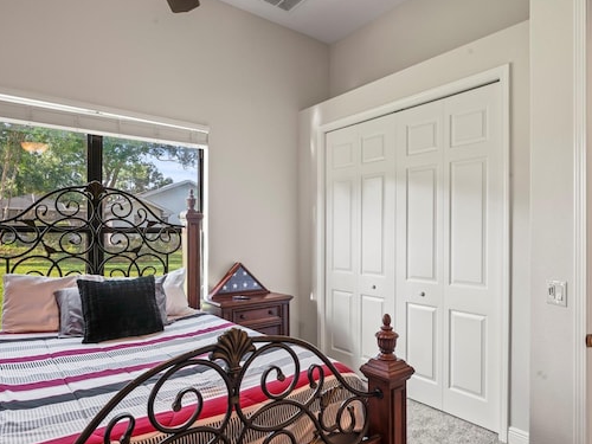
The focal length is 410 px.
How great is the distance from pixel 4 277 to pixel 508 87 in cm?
318

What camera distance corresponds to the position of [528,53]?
2.37 m

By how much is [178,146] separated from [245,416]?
2.59 meters

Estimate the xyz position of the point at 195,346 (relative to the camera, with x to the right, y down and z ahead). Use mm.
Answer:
(-500, 624, 2091)

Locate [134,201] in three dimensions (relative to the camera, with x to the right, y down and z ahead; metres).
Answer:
(-1.23, -0.15, 3.21)

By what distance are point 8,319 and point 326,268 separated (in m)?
2.40

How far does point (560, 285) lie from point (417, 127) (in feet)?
5.20

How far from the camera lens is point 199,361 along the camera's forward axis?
117 centimetres

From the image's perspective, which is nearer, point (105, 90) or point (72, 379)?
point (72, 379)

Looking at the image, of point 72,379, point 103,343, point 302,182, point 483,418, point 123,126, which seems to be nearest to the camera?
point 72,379

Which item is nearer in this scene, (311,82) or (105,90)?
(105,90)

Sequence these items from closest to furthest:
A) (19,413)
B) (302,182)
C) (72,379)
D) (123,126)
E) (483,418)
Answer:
(19,413), (72,379), (483,418), (123,126), (302,182)

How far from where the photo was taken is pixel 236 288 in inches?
138

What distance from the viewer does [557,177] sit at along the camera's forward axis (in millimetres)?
1863

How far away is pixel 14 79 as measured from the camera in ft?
8.82

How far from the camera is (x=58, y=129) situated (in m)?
2.90

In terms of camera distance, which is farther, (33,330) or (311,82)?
(311,82)

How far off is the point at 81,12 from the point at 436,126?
2587 mm

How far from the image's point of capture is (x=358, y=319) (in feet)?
11.6

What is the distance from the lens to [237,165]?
3.67m

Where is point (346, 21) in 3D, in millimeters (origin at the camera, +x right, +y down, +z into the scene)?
(472, -1863, 3867)

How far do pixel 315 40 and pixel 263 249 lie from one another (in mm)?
2195

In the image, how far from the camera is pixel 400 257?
10.4 feet
